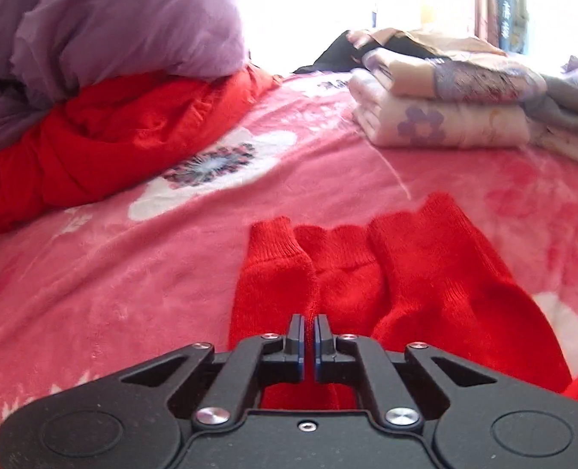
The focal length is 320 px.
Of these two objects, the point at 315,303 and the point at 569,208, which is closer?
the point at 315,303

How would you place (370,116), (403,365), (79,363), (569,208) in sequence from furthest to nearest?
(370,116)
(569,208)
(79,363)
(403,365)

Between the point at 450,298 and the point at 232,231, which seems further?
the point at 232,231

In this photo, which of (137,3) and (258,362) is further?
(137,3)

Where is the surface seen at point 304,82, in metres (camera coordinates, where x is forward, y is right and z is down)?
(0.704, 0.033, -0.364)

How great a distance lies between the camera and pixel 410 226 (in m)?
0.203

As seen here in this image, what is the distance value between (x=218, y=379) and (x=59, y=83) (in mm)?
497

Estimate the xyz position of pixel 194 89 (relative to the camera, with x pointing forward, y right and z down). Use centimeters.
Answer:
(43.5, -14.6, -22.0)

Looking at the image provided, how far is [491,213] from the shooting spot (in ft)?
0.752

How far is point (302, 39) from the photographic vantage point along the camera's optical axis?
275.2cm

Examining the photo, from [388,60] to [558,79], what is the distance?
0.788 feet

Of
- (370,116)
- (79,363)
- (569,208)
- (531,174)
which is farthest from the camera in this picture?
(370,116)

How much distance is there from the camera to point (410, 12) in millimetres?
2507

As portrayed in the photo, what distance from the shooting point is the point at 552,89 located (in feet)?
0.884

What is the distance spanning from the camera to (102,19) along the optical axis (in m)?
0.281

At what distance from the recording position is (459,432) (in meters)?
0.048

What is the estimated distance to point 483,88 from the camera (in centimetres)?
27.5

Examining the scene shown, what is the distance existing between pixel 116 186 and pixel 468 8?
2223 millimetres

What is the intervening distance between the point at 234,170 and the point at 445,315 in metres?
0.282

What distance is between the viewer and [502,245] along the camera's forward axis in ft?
0.659

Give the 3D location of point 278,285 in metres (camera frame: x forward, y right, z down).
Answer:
(0.181, -0.006, 0.029)

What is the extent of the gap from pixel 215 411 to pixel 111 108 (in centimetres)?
43.6

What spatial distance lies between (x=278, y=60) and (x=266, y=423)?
3.302 metres
